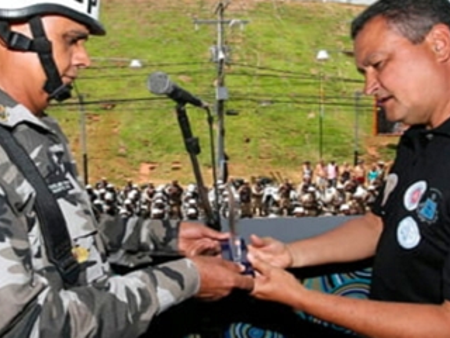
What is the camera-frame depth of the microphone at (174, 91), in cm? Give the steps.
Opposite edges: (147, 80), (206, 105)
Actual span across the line of sight ≈ 20.4 cm
Span in pixels = sqrt((206 - 147)^2 + (105 - 80)^2) = 64 px
Focal length ≈ 540 px
Depth = focal length * actual span / span in pixels = 540 * 20.4 / 64 = 172.1 cm
